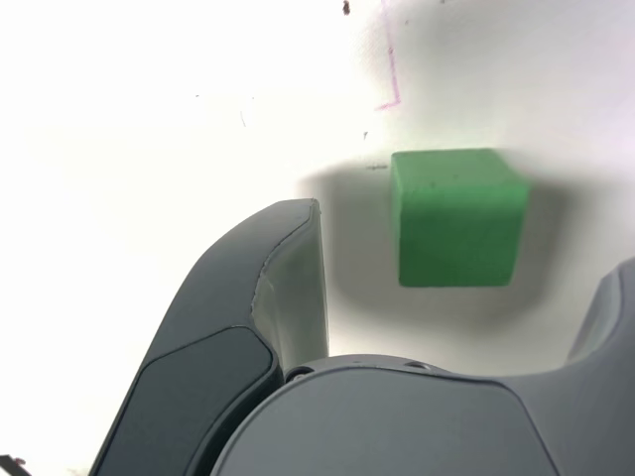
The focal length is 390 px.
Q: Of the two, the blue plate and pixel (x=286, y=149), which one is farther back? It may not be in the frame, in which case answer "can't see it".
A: can't see it
Q: Is pixel (x=359, y=178) in excess of 330 millimeters from the lens? Yes or no?
A: no
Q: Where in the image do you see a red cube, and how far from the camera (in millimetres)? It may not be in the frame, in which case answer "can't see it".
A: can't see it
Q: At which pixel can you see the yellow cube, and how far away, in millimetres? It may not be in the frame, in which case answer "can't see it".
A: can't see it
Q: Point to a green cube. It may not be in the frame, in which case answer "can't see it".
A: (x=456, y=215)
